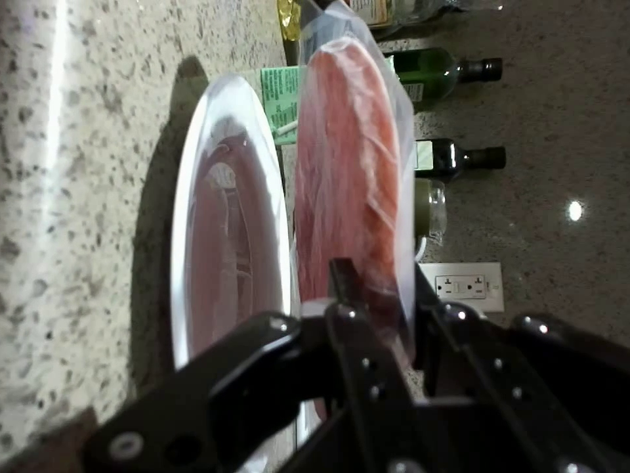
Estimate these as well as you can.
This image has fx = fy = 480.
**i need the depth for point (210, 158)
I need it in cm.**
About 24cm.

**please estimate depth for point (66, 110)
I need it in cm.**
About 14cm.

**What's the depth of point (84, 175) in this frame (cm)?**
About 15cm.

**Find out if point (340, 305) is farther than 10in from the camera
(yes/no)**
No.

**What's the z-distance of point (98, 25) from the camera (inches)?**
About 6in.

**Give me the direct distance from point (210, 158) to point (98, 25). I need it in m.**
About 0.09m.

